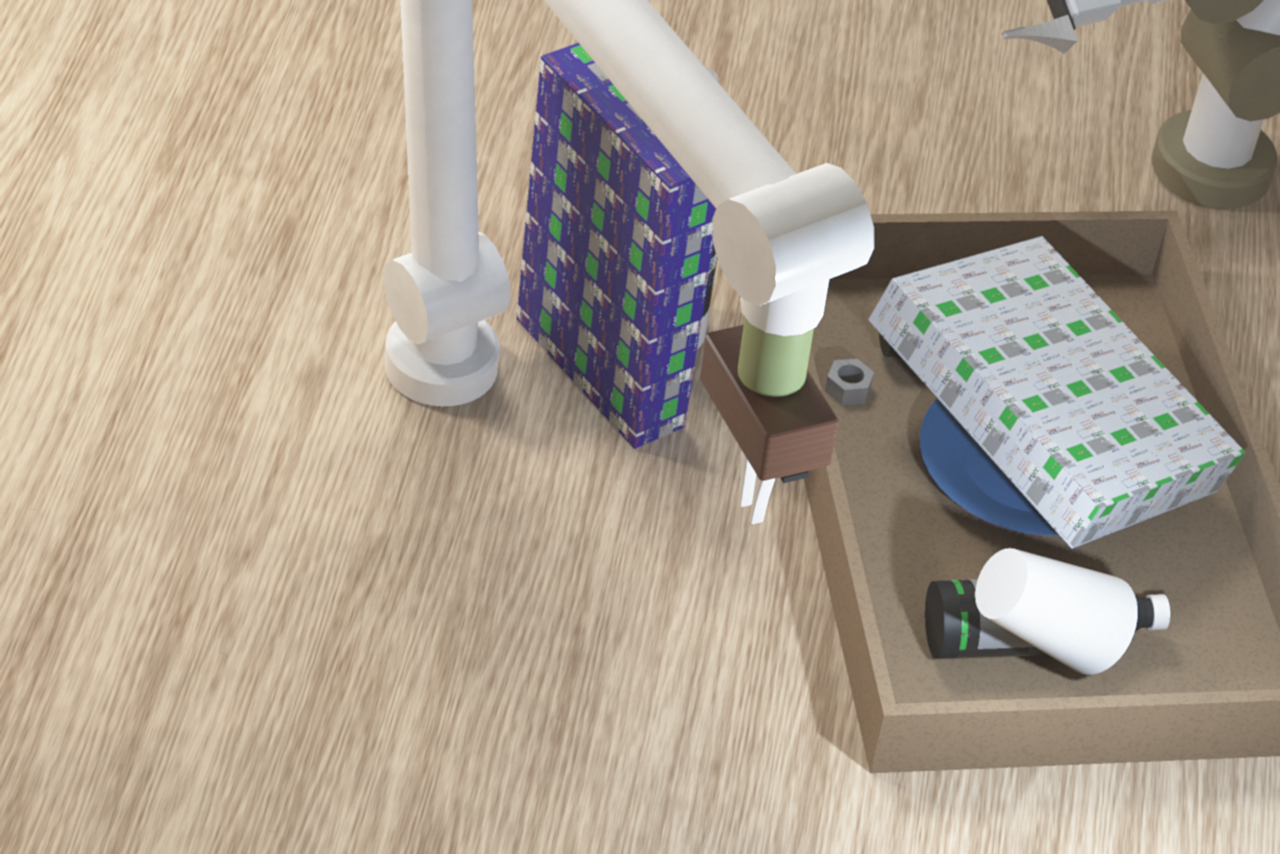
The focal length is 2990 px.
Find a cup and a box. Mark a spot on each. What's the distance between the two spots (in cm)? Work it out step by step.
Cup: at (1059, 608), depth ≈ 240.0 cm
Box: at (1056, 389), depth ≈ 259.3 cm
Offset in the image plane ≈ 18.0 cm
Depth offset = 259.3 - 240.0 = 19.3 cm
Straight-line distance = √(offset in the image plane² + depth offset²) = √(18.0² + 19.3²) = 26.4 cm
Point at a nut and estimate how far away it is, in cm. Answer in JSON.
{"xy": [852, 374], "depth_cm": 275.6}
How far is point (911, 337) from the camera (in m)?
2.616
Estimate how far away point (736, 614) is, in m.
2.551
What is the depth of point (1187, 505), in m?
2.691
